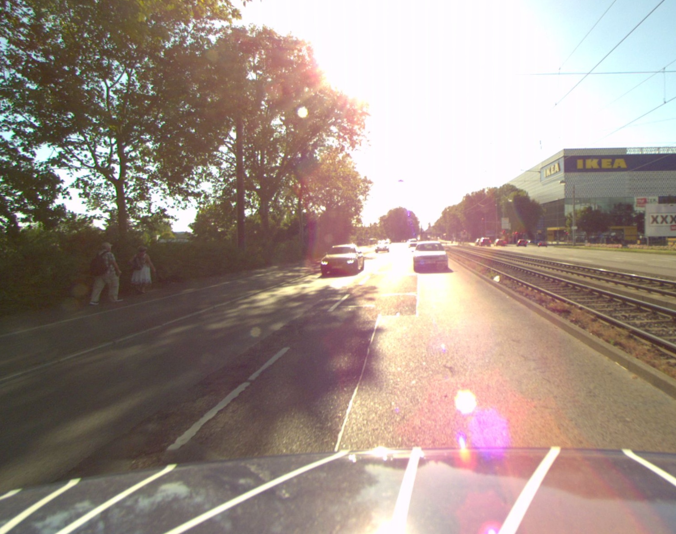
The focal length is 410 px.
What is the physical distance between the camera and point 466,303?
9758 millimetres

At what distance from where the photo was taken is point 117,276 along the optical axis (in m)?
12.5

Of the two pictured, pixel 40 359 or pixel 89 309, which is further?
pixel 89 309

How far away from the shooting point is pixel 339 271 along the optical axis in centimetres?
2015

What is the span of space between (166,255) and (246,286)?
3.39m

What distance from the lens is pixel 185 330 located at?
9.37 m

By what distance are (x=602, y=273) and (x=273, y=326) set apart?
581 inches

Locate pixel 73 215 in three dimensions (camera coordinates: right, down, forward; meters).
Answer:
(-10.90, -2.25, 19.95)

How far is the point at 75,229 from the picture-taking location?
15768 millimetres

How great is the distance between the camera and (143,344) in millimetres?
8427

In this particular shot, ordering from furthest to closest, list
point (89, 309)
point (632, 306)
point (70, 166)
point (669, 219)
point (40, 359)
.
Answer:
point (669, 219)
point (70, 166)
point (89, 309)
point (632, 306)
point (40, 359)

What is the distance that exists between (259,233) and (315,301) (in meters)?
20.8

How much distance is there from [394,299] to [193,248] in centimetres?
1165

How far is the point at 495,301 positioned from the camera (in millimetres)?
9710

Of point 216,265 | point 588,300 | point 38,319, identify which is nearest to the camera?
point 588,300

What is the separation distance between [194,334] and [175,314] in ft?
8.59

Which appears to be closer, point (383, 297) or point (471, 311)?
point (471, 311)

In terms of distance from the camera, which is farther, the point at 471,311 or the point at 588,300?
the point at 588,300

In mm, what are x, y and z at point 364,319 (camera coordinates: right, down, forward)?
(644, 1095, 8690)

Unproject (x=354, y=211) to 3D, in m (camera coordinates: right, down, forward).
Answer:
(3.31, -9.06, 67.57)

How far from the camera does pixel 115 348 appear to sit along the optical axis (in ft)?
26.5

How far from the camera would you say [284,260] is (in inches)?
1228

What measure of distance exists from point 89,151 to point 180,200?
3548 millimetres
